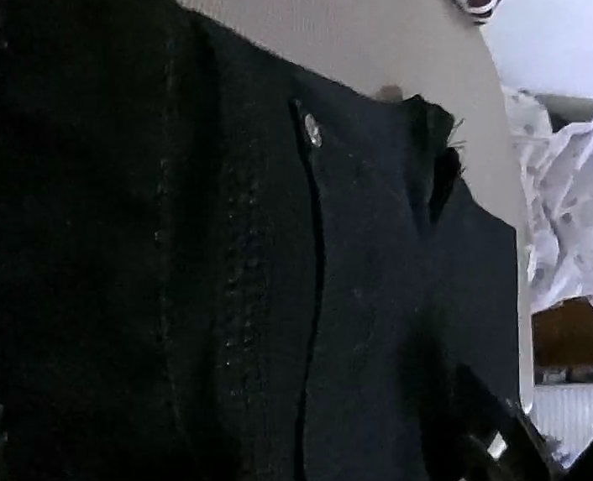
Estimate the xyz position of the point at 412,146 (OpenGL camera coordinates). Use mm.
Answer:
(67, 57, -295)

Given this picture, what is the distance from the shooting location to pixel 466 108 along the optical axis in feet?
1.809

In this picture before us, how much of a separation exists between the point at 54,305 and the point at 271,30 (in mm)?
183

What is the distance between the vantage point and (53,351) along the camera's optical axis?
8.0cm

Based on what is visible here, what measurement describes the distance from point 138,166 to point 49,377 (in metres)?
0.042

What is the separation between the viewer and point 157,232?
0.099 metres

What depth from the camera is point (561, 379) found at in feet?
12.493

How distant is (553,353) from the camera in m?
3.975

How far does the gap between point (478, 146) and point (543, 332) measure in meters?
4.049

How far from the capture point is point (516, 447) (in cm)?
31.8

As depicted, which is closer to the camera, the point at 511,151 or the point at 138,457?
the point at 138,457

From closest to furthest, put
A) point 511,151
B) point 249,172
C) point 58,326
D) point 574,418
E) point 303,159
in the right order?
1. point 58,326
2. point 249,172
3. point 303,159
4. point 511,151
5. point 574,418

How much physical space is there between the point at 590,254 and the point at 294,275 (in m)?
1.306

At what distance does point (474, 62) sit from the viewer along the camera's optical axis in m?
0.638

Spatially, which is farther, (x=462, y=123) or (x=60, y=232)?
(x=462, y=123)

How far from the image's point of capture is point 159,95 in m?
0.100

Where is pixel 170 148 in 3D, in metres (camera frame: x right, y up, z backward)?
(-0.026, 0.020, -0.103)

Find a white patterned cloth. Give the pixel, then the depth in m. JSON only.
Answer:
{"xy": [583, 211], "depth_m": 1.200}
